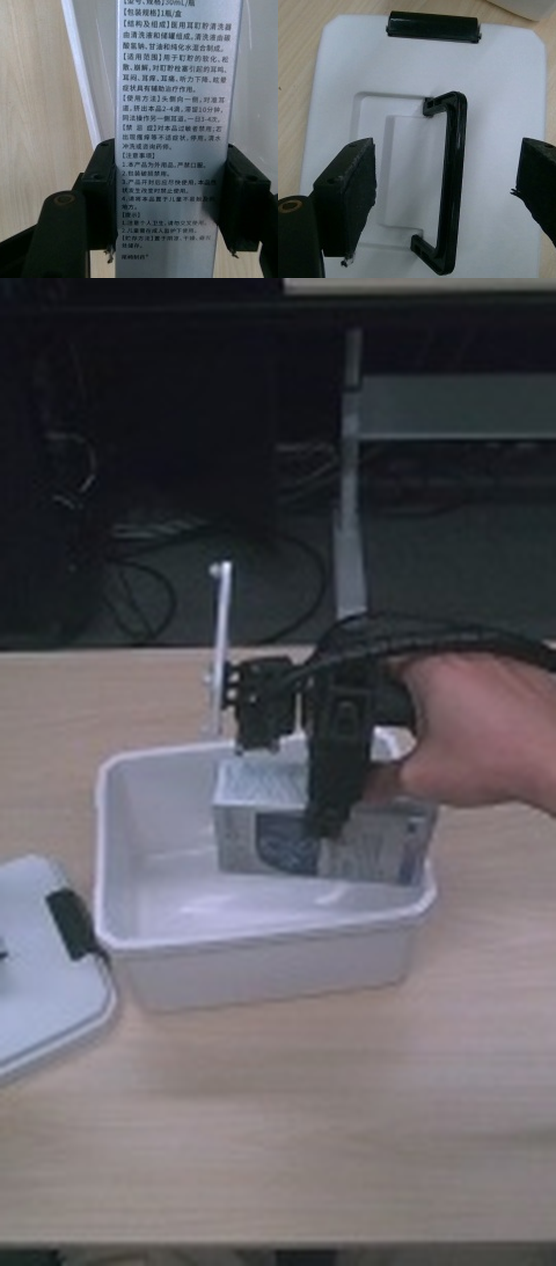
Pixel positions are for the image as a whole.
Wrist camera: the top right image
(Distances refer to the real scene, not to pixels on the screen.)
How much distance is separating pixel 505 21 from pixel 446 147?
14.1 cm

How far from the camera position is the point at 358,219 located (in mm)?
84

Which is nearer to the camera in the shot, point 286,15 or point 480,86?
point 480,86

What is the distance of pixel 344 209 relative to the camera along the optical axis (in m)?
0.07

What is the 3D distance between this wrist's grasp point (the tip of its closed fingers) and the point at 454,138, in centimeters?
2.7

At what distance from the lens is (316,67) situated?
193mm

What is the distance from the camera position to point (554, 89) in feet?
0.68

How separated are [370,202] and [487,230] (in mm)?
113

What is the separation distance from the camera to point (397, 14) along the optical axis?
0.19m

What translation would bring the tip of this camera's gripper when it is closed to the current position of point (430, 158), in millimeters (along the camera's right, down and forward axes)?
(-4, 6, 70)

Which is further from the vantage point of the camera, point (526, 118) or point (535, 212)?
point (526, 118)

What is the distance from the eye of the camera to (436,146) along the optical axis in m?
0.18

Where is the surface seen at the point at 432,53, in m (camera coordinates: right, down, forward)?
(0.012, -0.064, 0.189)

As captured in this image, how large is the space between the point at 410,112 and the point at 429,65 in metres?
0.04

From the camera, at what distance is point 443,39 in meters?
0.19

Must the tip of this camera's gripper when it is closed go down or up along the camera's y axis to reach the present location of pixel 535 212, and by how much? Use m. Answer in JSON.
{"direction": "down", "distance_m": 0.019}

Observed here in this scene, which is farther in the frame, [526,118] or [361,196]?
[526,118]

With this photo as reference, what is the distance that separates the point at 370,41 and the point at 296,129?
97 millimetres

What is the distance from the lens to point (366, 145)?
0.10 m

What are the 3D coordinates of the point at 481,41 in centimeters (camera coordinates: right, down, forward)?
(4.9, -7.4, 18.8)

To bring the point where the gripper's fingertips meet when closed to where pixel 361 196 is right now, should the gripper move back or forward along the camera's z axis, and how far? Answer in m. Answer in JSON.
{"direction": "back", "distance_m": 0.025}

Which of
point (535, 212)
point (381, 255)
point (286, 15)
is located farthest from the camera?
point (286, 15)

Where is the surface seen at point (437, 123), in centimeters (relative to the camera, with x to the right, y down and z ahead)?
(1.5, -1.1, 18.5)

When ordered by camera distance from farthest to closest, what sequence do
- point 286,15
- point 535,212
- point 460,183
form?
point 286,15, point 460,183, point 535,212

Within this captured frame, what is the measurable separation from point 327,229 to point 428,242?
0.388 feet

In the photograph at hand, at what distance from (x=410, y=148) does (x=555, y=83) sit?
5.34 inches

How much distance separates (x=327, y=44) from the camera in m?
0.19
